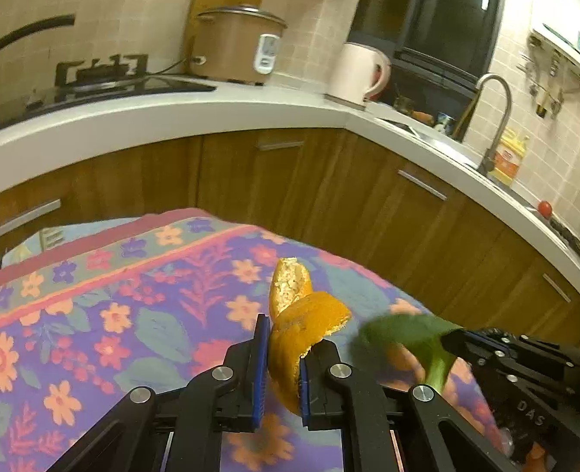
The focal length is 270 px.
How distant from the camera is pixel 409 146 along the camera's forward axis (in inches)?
23.38

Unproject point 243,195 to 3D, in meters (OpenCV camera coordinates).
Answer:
(-0.095, -0.083, 0.535)

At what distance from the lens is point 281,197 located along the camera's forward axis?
666 mm

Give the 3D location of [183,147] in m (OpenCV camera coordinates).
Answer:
(-0.153, -0.131, 0.350)

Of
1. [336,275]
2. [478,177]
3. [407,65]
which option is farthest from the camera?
[407,65]

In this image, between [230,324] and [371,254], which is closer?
[230,324]

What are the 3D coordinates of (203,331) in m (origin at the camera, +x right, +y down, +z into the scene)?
(-0.063, 0.069, 0.176)

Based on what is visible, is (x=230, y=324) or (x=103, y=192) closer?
(x=230, y=324)

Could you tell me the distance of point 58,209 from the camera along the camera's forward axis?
0.736 feet

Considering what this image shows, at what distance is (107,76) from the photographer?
1.203ft

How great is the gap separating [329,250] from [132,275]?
72.2 cm

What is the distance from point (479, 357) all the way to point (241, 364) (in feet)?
0.49

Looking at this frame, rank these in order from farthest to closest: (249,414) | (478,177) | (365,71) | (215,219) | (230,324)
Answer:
1. (365,71)
2. (478,177)
3. (215,219)
4. (230,324)
5. (249,414)

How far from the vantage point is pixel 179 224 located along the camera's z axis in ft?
0.85

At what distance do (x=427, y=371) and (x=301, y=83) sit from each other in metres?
1.15

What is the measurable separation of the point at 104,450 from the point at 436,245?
0.75 m

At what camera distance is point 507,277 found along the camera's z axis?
20.78 inches

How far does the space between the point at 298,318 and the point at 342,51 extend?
96.3 cm

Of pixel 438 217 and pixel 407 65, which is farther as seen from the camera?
pixel 407 65

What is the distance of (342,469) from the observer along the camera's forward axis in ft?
0.38

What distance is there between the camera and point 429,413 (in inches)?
2.00

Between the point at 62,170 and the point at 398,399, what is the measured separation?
0.35 metres

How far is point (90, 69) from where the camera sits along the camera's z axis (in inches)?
13.52
